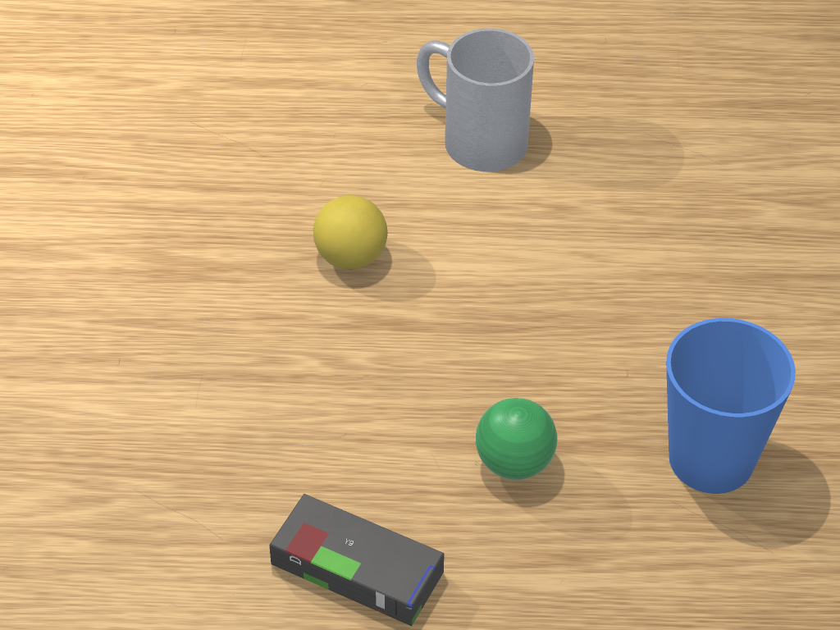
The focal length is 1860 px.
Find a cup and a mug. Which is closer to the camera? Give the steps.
Cup: at (725, 383), depth ≈ 130.1 cm
Mug: at (480, 107), depth ≈ 145.3 cm
Comparison: 130.1 < 145.3
Closer to the camera: cup
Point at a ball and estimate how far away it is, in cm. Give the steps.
Position in the image: (516, 439)
Endpoints: (516, 398), (516, 479)
Span in pixels = 479 − 398 = 81 px
Physical span ≈ 5.6 cm
Distance = focal length × physical span ÷ span in pixels = 1860 × 5.6 ÷ 81 = 128.6 cm
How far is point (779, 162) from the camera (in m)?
1.514
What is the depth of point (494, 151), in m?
1.487
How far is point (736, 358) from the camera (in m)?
1.283
